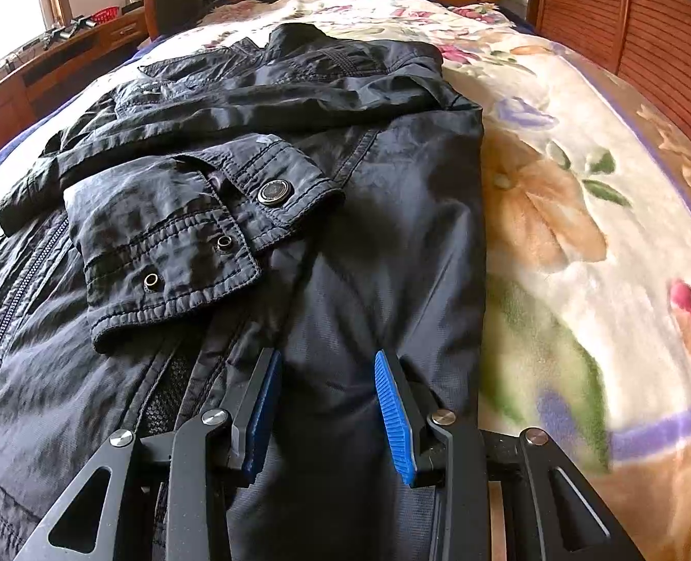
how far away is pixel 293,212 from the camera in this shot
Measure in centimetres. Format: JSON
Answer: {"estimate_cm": 13.5}
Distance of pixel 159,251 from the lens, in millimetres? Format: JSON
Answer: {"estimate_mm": 121}
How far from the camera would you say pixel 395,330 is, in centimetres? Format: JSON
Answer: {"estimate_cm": 12.5}
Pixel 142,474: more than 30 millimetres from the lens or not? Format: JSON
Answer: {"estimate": true}
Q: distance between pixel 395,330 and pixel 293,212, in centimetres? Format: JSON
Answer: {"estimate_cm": 6.6}
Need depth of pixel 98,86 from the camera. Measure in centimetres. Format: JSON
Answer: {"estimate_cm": 51.6}
